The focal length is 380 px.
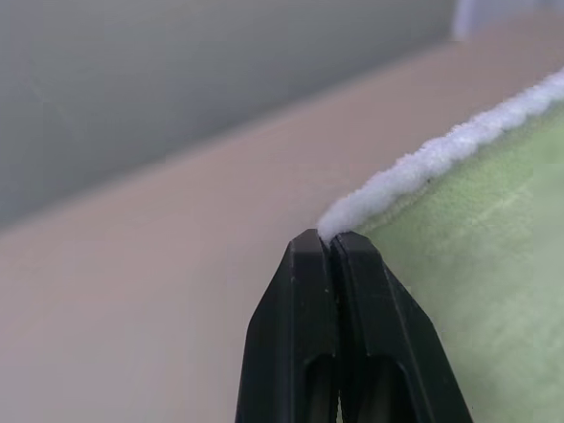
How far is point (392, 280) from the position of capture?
7.1 centimetres

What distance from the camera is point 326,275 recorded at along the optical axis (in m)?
0.07

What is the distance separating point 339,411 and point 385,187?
0.170 ft

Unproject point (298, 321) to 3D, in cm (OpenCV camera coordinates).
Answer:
(0.3, 1.8, 6.3)

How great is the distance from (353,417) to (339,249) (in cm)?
3.2

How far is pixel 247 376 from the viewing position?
0.06m

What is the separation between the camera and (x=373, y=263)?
2.93 inches

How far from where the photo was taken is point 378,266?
2.89 inches

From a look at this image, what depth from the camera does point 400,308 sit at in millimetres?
65

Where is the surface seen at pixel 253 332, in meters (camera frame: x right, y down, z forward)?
(-0.005, 0.022, 0.068)

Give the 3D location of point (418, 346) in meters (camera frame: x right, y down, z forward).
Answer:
(0.022, 0.022, 0.061)

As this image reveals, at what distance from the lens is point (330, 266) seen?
0.259 ft

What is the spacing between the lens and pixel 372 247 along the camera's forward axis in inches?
3.14

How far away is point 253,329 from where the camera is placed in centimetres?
6.8
